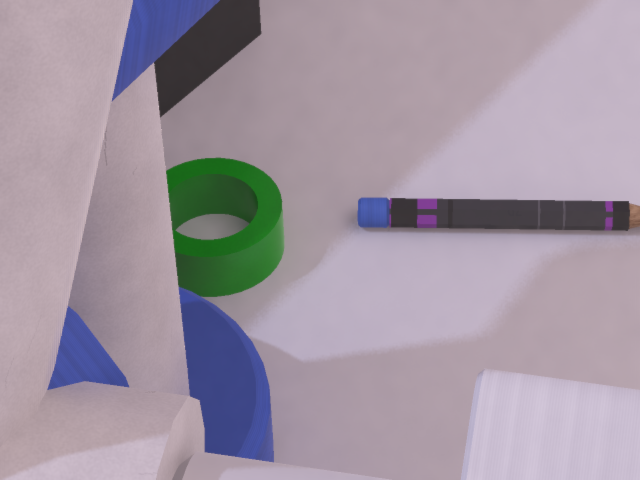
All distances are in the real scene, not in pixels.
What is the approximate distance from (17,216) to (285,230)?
30.6 cm

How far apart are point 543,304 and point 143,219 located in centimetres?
19.3

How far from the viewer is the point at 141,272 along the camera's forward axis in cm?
57.6

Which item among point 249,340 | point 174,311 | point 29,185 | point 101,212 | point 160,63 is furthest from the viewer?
point 160,63

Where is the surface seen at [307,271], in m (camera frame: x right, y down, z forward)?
(-0.004, 0.011, 0.727)

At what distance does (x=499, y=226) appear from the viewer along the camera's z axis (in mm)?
735

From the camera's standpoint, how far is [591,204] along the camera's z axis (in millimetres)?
732

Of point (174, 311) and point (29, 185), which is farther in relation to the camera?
point (174, 311)

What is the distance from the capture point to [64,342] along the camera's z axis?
49.5cm

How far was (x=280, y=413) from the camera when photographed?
68.3cm

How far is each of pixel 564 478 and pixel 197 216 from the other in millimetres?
294

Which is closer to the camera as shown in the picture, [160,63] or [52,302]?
[52,302]

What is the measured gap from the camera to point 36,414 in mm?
481

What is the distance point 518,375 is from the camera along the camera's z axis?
0.491 m

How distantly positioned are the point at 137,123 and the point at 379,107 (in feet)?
0.824

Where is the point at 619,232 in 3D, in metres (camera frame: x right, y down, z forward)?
(0.102, -0.003, 0.736)

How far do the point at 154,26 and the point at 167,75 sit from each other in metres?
0.262

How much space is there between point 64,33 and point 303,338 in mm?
297

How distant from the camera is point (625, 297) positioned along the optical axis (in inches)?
28.12

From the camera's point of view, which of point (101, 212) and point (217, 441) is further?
point (217, 441)

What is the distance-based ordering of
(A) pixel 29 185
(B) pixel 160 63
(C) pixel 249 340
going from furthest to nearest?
1. (B) pixel 160 63
2. (C) pixel 249 340
3. (A) pixel 29 185

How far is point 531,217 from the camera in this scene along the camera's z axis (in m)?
0.732

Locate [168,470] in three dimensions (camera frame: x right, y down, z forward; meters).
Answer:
(-0.034, 0.052, 0.481)
